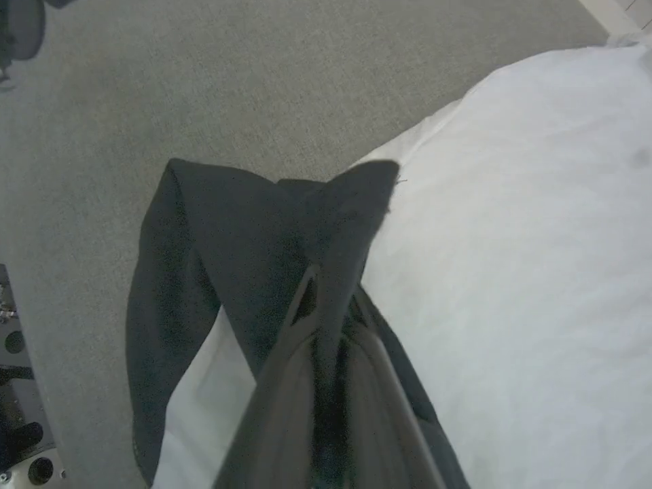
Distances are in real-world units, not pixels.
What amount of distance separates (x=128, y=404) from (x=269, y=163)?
0.146 meters

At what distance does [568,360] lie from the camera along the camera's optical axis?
167mm

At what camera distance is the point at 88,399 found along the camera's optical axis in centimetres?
16.6

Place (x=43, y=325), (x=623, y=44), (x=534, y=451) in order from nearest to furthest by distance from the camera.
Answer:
(x=534, y=451)
(x=43, y=325)
(x=623, y=44)

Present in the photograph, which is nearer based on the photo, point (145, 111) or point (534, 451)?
point (534, 451)

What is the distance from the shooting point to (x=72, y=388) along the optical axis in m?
0.167

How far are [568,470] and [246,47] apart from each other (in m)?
0.289

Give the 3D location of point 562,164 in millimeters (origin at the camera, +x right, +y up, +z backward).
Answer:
(141, 48, -202)

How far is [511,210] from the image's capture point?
0.188 meters

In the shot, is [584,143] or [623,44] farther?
[623,44]

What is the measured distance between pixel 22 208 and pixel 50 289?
0.059 m

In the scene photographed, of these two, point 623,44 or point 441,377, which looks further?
point 623,44

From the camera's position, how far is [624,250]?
0.190m

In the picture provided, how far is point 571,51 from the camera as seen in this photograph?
0.778ft

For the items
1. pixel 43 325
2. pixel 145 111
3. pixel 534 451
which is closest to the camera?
pixel 534 451

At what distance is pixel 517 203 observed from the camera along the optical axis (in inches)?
7.49

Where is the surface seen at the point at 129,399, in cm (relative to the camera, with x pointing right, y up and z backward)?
(-9.9, -7.9, -16.4)

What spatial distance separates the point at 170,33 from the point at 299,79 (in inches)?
3.67

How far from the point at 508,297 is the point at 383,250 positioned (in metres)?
0.068

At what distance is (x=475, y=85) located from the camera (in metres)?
0.215

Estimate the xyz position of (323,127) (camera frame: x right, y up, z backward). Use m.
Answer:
(-0.001, 0.068, -0.196)

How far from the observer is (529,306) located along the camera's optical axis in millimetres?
173

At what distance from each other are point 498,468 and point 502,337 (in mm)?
59
